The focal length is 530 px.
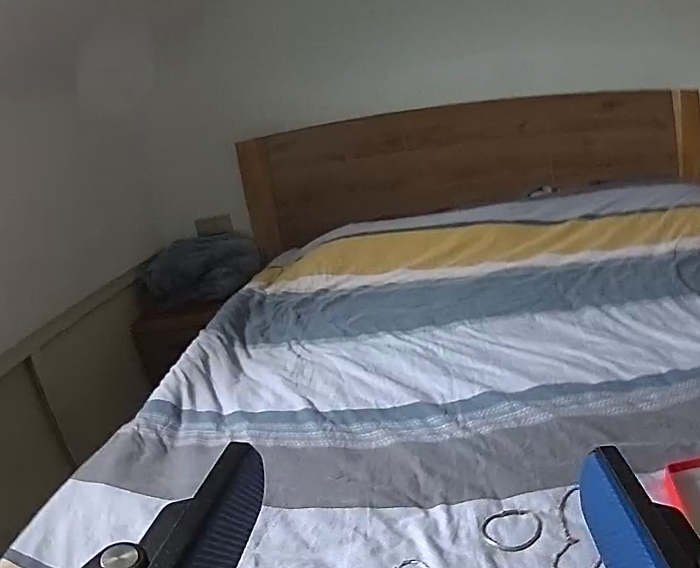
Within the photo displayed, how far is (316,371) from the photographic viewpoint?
3.615ft

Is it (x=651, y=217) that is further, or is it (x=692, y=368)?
(x=651, y=217)

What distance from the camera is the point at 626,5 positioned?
5.681 ft

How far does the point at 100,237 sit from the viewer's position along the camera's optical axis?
185.5 cm

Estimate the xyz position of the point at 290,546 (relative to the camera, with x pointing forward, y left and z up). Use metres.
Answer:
(0.612, 0.083, -0.327)

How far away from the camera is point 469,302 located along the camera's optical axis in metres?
1.306

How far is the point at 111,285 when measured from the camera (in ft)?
6.234

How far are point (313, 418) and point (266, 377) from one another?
0.231 metres

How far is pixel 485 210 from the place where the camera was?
1.743m

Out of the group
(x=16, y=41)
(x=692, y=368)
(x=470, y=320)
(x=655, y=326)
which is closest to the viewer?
(x=692, y=368)

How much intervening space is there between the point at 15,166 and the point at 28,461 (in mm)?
891

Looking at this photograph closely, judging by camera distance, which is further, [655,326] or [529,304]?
[529,304]

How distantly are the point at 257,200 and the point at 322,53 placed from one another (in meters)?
0.648

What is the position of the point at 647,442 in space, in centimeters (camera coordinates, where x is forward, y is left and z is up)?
(64.8, -41.7, -22.4)

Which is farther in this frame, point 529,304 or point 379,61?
point 379,61

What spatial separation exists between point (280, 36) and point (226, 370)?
145.7cm

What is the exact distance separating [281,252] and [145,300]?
0.605 m

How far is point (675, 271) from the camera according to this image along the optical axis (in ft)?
4.073

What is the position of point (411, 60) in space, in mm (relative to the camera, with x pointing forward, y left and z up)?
(1949, -218, 876)

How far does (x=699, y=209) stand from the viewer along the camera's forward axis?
1528 mm

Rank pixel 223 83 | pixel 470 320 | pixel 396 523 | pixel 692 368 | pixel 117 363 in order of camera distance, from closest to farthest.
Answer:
1. pixel 396 523
2. pixel 692 368
3. pixel 470 320
4. pixel 117 363
5. pixel 223 83

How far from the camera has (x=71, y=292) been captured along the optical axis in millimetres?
1666

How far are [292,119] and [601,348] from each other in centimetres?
156.6
